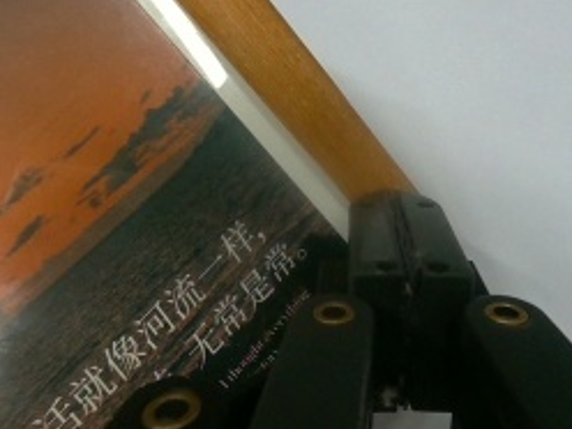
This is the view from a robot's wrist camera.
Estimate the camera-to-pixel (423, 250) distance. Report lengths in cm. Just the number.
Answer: 8.1
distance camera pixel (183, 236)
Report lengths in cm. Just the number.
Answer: 9.1
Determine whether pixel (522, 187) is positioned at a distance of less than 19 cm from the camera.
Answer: Yes.
